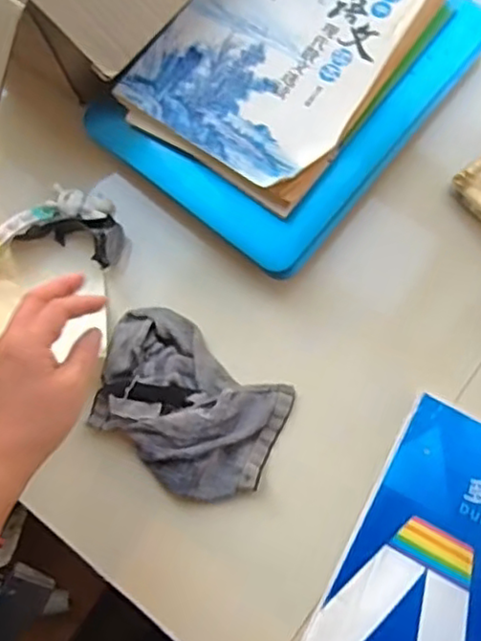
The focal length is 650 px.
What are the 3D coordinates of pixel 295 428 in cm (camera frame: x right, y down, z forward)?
(5.2, 9.9, 60.6)

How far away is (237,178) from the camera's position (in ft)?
1.967

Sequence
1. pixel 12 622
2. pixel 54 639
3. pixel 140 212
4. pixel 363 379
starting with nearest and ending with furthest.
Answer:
pixel 12 622
pixel 363 379
pixel 140 212
pixel 54 639

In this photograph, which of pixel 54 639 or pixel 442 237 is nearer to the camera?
pixel 442 237

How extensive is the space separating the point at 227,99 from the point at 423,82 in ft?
0.657

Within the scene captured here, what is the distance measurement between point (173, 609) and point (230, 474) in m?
0.124

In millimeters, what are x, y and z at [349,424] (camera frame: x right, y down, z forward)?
(100, 94, 597)

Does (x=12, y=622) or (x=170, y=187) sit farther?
(x=170, y=187)

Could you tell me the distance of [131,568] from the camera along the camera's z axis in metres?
0.586

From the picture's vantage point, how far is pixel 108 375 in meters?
0.608

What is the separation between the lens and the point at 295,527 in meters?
0.584

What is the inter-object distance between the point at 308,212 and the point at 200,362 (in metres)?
0.174

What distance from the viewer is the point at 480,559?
0.551 m

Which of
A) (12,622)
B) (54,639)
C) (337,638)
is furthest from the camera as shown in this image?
(54,639)

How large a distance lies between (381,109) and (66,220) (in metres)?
0.334

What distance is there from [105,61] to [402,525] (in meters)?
0.483

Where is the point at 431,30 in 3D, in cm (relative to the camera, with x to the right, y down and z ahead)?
(19.4, -29.5, 63.6)

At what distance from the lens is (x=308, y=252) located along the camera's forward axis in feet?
1.995

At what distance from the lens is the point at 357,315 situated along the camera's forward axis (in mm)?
619

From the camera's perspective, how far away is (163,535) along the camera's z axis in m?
0.591

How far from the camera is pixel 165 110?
0.611 meters

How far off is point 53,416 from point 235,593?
0.249m
